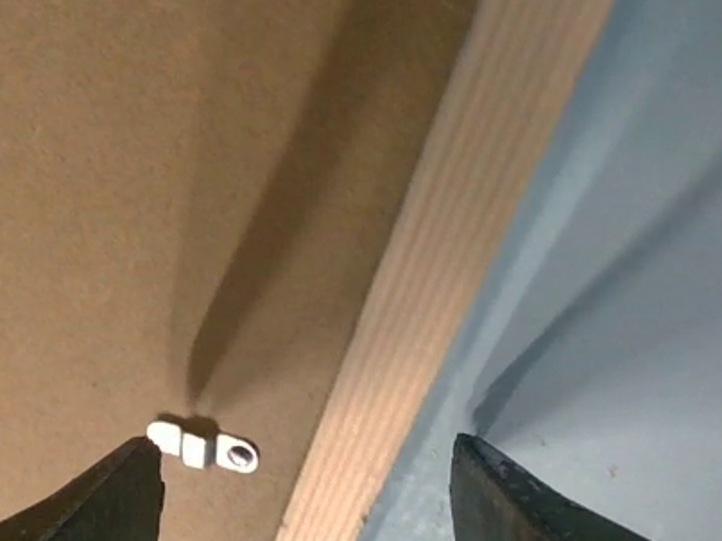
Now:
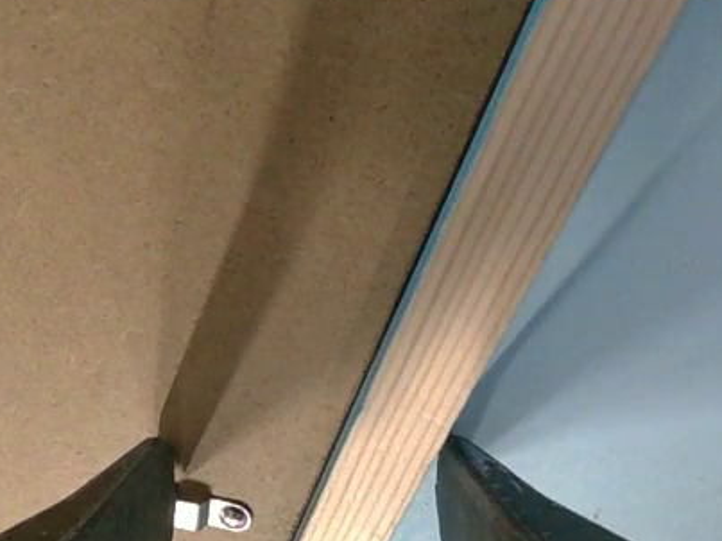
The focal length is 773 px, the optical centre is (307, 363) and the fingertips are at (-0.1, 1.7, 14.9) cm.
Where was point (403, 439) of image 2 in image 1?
[389, 403]
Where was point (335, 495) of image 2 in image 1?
[329, 446]
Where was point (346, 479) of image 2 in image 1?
[337, 433]
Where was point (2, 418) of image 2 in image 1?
[24, 347]
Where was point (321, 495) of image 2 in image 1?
[316, 445]
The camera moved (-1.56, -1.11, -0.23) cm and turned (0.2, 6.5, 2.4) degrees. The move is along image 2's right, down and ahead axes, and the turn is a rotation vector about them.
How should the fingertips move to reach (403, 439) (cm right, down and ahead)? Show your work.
Same point in image 1: (389, 403)
Lens distortion: small
With the camera's turn undone = (389, 403) rotated by (-0.2, -6.5, -2.4) degrees = (303, 404)
Disparity in x = 303 − 403 = -100 px
Pixels from centre = 303 − 307 = -4 px
Depth = (focal length × move right − pixels from centre × move ahead) / disparity = (773 × (-1.56) − (-4) × (-0.23)) / (-100) = (-1205.88 − 0.92) / (-100) = -1206.8 / (-100) = 12.1 cm
Right of the camera = (x − centre x) × depth / focal length = (403 − 307) × 12.1 / 773 = 1.5 cm
Down from the camera = (y − centre y) × depth / focal length = (439 − 363) × 12.1 / 773 = 1.2 cm
From the fingertips = (right, down, depth) − fingertips = (1.5, 1.2, 12.1) − (-0.1, 1.7, 14.9) = (1.6, -0.5, -2.8) cm
If I closed now, would that point be between the fingertips? no
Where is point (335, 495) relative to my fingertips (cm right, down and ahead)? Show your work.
Same point in image 1: (329, 446)
Lens distortion: small
With the camera's turn undone = (329, 446) rotated by (-0.2, -6.5, -2.4) degrees = (245, 450)
Disparity in x = 245 − 335 = -90 px
Pixels from centre = 245 − 307 = -62 px
Depth = (focal length × move right − pixels from centre × move ahead) / disparity = (773 × (-1.56) − (-62) × (-0.23)) / (-90) = (-1205.88 − 14.26) / (-90) = -1220.14 / (-90) = 13.6 cm
Right of the camera = (x − centre x) × depth / focal length = (335 − 307) × 13.6 / 773 = 0.5 cm
Down from the camera = (y − centre y) × depth / focal length = (495 − 363) × 13.6 / 773 = 2.3 cm
From the fingertips = (right, down, depth) − fingertips = (0.5, 2.3, 13.6) − (-0.1, 1.7, 14.9) = (0.6, 0.6, -1.3) cm
If I closed now, would that point be between the fingertips? yes
